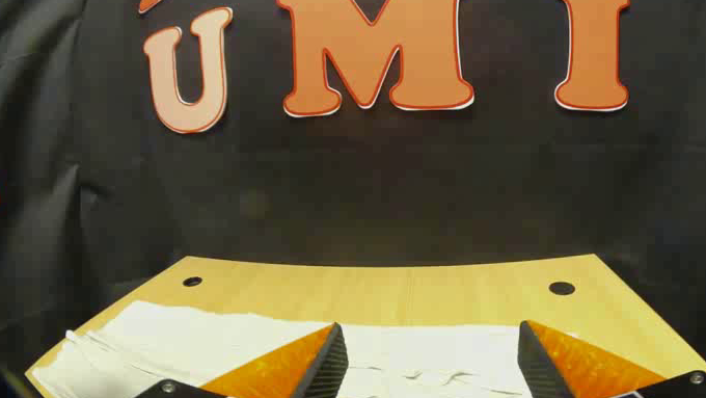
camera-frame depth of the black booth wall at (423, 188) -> about 66.4 centimeters
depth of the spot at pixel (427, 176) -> about 65.0 centimeters
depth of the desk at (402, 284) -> about 68.2 centimeters
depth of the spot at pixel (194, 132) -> about 69.7 centimeters
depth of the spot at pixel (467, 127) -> about 59.1 centimeters
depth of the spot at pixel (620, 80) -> about 47.6 centimeters
